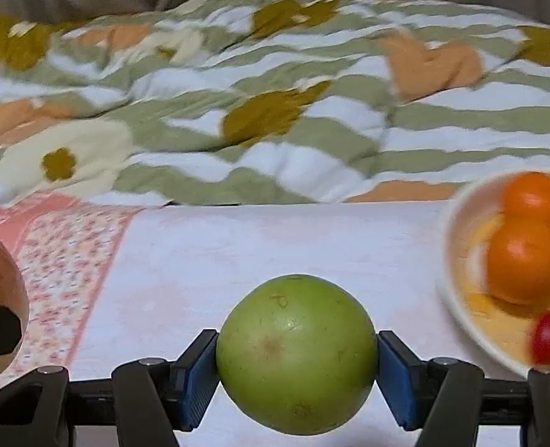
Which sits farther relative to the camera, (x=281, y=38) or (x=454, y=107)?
(x=281, y=38)

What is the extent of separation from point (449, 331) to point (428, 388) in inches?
8.20

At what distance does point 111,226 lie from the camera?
0.397 meters

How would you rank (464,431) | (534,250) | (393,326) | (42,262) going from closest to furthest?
(464,431) < (534,250) < (393,326) < (42,262)

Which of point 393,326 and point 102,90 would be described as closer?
point 393,326

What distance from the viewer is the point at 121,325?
0.324 meters

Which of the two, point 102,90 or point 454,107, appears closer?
point 454,107

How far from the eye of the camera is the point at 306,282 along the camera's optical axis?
0.130 meters

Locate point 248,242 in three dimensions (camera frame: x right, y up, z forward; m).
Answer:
(-0.021, -0.015, 0.364)

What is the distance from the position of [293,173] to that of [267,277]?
1.046ft

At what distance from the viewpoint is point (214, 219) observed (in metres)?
0.390

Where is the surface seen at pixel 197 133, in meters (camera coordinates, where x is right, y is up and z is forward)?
(-0.132, 0.153, 0.776)

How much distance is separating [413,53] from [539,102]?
26.1 cm

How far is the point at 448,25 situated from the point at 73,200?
0.946 meters

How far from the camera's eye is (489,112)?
752mm

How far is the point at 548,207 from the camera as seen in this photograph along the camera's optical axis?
0.960 ft

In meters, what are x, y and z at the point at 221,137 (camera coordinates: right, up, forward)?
(-0.089, 0.143, 0.765)

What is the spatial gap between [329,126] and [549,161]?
0.330m

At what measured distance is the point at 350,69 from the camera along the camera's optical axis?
80.7 cm

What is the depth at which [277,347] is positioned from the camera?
116 mm

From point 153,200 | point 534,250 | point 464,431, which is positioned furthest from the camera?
point 153,200

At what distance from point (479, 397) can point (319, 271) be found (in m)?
0.258

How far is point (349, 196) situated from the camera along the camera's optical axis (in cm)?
64.9
